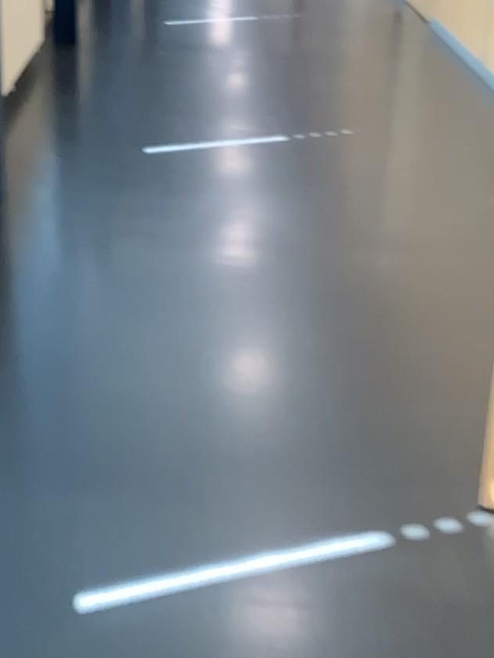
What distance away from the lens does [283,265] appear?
4.10 meters

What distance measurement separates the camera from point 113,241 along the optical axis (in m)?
4.25

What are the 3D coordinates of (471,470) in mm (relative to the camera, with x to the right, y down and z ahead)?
(510, 322, 2961)

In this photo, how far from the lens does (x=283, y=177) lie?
4.95 m

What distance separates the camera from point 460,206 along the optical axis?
461 centimetres

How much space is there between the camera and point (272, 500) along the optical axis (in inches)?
110

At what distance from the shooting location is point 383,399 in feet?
10.7

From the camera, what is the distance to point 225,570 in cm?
252

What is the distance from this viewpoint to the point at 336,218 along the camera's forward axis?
4.52 m

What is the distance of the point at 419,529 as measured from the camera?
272 cm
